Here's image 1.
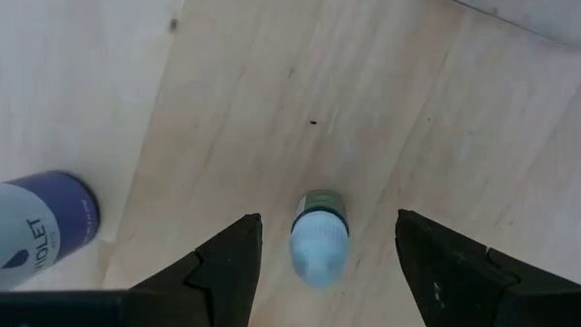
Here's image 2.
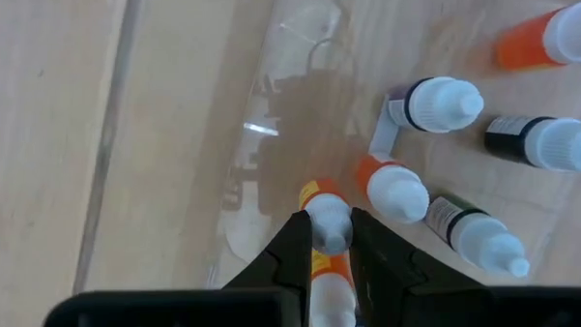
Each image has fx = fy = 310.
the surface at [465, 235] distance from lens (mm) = 108
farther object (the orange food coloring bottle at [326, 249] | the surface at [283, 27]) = surface at [283, 27]
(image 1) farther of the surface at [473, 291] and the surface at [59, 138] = surface at [59, 138]
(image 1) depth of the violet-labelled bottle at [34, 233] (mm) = 100
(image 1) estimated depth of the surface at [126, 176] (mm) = 125
